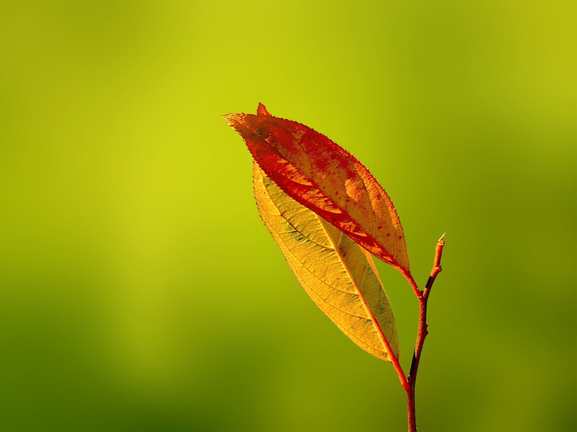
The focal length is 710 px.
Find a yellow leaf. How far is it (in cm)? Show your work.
Location: (330, 269)
Edge pixels: (254, 166), (397, 356)
Apparent size = √((397 - 254)² + (356 - 166)²) = 238 px
Actual size ≈ 6.1 cm
Distance = focal length × actual size / apparent size = 710 × 6.1 / 238 = 18.2 cm
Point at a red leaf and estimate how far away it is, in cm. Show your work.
Location: (324, 181)
Edge pixels: (228, 114), (409, 271)
Apparent size = √((409 - 228)² + (271 - 114)²) = 240 px
Actual size ≈ 5.6 cm
Distance = focal length × actual size / apparent size = 710 × 5.6 / 240 = 16.6 cm
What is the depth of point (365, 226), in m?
0.17
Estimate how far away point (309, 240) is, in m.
0.18
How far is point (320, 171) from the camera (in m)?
0.16
